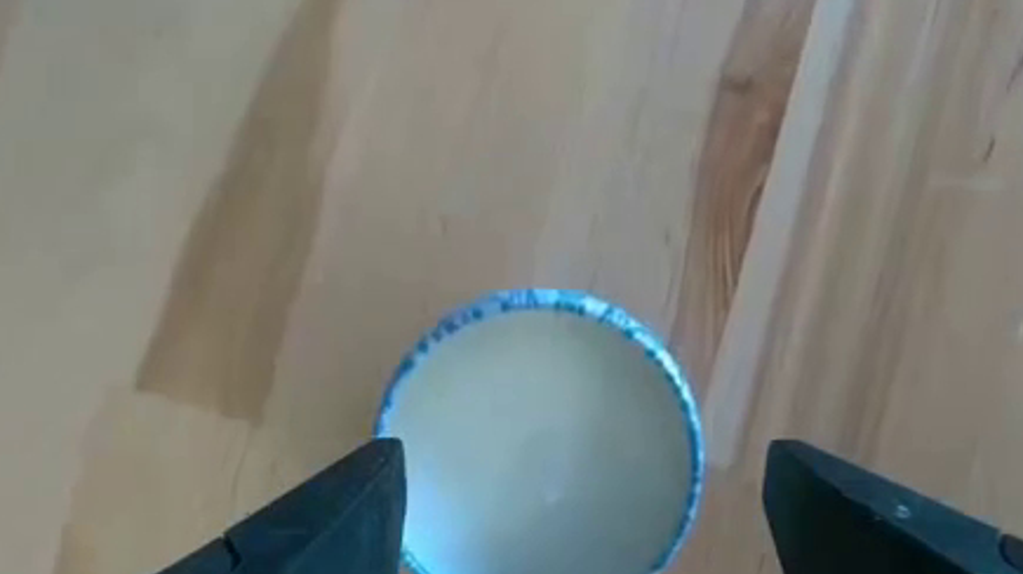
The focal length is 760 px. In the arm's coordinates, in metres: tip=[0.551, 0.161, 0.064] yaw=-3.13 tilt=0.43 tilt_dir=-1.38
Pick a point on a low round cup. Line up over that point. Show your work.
Low round cup: at (542, 455)
Where the gripper would land: (600, 452)
Error right in the picture ≈ -0.011 m
Error up in the picture ≈ -0.001 m
Picture right, in the arm's axes = (cos(yaw), sin(yaw)) = (cos(-3.13), sin(-3.13)) = (-1.000, -0.012)
Picture up, in the arm's axes = (-sin(yaw), cos(yaw)) = (0.012, -1.000)
Move = error right × picture right + error up × picture up = -0.011 × (-1.000, -0.012) + (-0.001) × (0.012, -1.000) = (0.011, 0.001) m
Target = tip + move = (0.551, 0.161) + (0.011, 0.001) = (0.562, 0.162) m
Length of the move = √(0.011² + 0.001²) = 0.011 m
Lined up already (within 0.02 m)? 0.011 < 0.02, so yes
